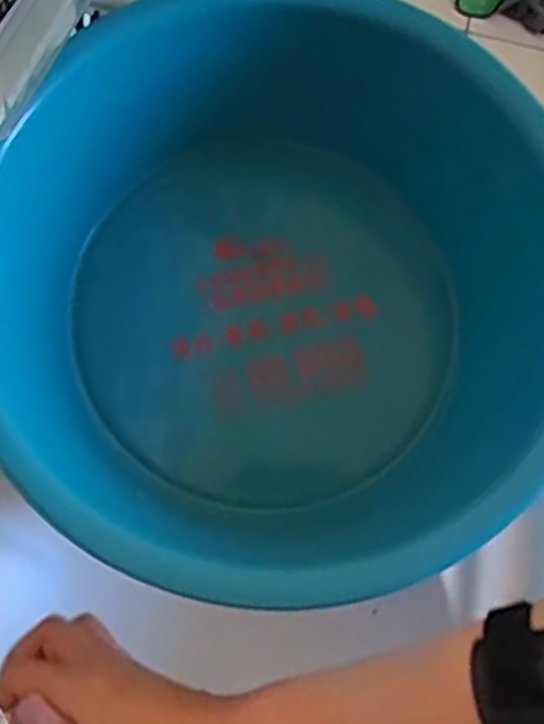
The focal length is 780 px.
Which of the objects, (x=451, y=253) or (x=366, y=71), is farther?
(x=451, y=253)

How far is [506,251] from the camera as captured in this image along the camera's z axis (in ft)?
1.751

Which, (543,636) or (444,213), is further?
(444,213)

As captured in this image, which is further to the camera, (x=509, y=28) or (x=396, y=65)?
(x=509, y=28)

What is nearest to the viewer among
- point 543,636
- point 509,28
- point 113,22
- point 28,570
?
point 543,636

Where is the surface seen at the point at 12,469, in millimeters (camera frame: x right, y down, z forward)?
(-136, 55, 412)

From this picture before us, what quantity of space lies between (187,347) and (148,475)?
9.3cm

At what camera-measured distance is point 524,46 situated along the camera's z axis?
2087 mm

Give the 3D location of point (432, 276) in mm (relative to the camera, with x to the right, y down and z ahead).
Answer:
(130, -72, 647)

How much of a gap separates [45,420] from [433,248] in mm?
322

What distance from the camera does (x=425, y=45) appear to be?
492mm

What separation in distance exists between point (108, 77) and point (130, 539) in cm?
30.3

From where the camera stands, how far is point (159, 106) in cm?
54.5

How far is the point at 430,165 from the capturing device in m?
0.564

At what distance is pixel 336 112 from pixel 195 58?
0.117m

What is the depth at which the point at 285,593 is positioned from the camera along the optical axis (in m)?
0.410

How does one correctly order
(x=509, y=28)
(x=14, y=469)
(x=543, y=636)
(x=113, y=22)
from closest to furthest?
(x=543, y=636) < (x=14, y=469) < (x=113, y=22) < (x=509, y=28)

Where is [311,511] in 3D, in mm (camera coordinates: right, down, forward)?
(25, 98, 548)

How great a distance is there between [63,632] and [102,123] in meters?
0.324

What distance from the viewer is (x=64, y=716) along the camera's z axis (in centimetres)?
41.3

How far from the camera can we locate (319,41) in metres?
0.525

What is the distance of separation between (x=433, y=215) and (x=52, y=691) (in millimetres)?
406

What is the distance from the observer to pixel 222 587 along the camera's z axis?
40.8cm
